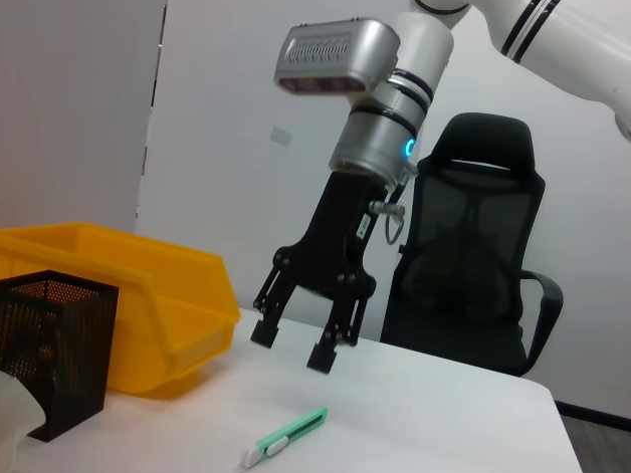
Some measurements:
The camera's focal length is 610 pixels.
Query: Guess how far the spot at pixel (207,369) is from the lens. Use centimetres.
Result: 65.5 centimetres
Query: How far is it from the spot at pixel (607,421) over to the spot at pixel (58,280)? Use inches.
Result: 108.6 inches
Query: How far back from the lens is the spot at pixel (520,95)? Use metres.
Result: 2.527 metres
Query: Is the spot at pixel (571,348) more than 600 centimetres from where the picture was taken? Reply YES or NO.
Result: NO
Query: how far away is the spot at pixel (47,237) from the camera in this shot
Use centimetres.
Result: 64.9 centimetres
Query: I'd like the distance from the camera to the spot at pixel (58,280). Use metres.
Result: 0.528 metres
